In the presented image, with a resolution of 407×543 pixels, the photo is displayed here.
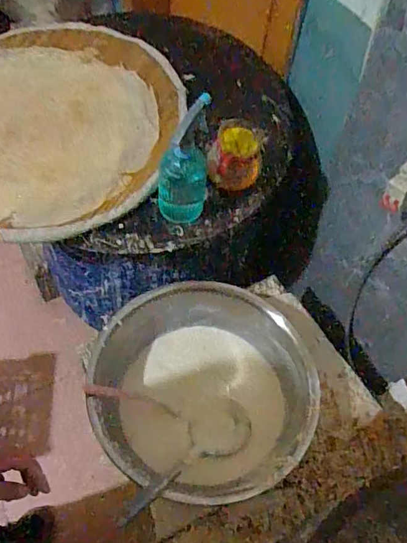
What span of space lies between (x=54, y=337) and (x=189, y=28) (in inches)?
38.17

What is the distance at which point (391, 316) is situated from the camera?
104.5cm

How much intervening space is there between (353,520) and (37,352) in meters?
1.084

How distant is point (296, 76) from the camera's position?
3.974 ft

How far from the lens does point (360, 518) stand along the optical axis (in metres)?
0.796

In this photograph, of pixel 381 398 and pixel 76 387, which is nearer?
pixel 381 398

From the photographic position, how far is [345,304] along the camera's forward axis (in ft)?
3.756

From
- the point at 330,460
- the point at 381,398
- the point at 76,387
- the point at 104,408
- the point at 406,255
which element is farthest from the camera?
the point at 76,387

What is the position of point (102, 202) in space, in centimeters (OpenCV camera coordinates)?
(-17.5, -11.5, 81.5)

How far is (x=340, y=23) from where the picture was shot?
1.057 metres

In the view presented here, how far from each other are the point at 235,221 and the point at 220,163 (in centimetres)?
12.4

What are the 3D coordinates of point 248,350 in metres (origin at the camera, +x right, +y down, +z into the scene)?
(0.088, 0.159, 0.927)

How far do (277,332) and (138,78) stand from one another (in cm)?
58.5

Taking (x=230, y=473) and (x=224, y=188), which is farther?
(x=224, y=188)

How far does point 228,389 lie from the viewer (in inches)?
35.22

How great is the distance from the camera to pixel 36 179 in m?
0.866

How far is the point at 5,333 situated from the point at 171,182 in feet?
3.227

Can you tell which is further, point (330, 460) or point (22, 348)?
point (22, 348)

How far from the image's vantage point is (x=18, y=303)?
5.137 feet

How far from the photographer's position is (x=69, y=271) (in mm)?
1093

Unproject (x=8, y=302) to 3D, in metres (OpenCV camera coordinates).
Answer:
(-0.664, 0.108, 1.560)

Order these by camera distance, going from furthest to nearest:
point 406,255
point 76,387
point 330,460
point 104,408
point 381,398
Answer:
point 76,387
point 381,398
point 406,255
point 330,460
point 104,408

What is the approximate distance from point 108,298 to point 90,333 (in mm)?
459
